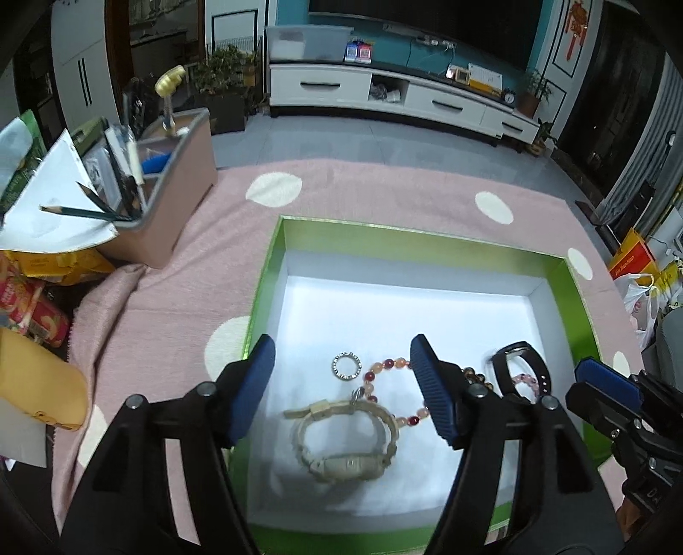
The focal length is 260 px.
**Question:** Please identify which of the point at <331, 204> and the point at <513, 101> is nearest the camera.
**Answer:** point at <331, 204>

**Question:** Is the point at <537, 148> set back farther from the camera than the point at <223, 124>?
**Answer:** yes

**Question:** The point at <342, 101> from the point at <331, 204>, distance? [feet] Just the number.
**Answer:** 4.7

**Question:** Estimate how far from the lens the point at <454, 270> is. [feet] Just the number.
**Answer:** 0.7

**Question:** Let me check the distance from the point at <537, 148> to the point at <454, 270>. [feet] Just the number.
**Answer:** 8.2

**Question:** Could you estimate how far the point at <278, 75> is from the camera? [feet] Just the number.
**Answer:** 3.9

